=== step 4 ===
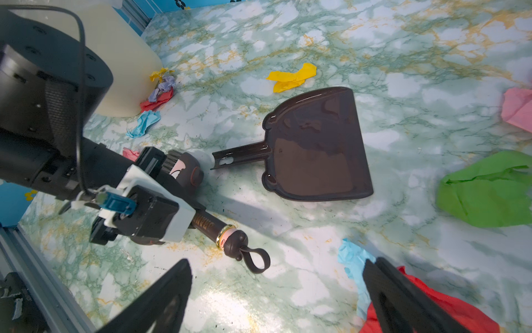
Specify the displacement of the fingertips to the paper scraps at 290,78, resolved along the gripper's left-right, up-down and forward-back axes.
2.1 centimeters right, 6.2 centimeters up, 29.4 centimeters forward.
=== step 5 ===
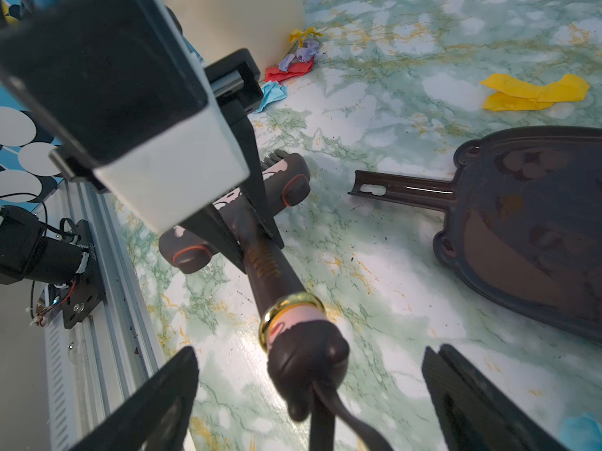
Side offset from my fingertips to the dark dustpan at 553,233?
20.1 centimeters right.
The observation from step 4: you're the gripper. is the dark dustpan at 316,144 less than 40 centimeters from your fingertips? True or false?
True.
